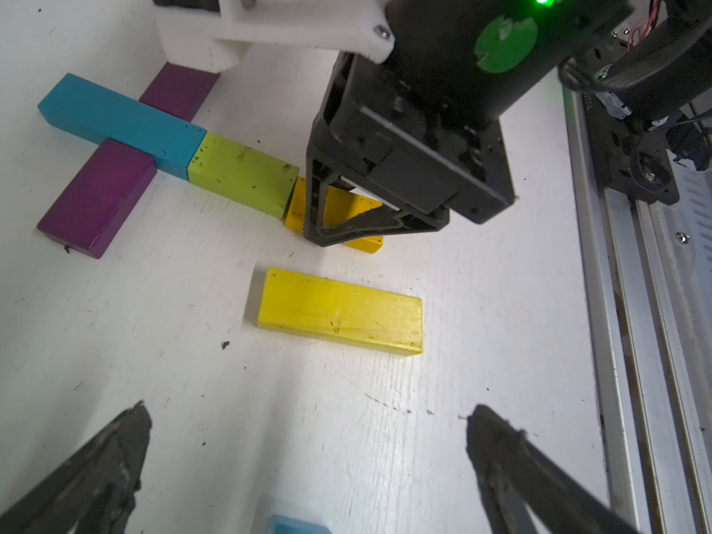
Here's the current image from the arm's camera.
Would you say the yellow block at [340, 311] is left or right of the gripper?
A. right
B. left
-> A
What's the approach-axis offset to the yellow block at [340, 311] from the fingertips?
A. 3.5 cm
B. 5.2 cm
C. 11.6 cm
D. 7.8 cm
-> D
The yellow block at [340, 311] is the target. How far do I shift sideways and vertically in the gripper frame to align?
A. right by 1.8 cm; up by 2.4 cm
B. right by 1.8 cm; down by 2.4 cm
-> B
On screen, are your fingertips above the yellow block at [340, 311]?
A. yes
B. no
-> B
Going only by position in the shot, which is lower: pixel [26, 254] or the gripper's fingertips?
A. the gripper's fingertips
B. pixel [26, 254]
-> A
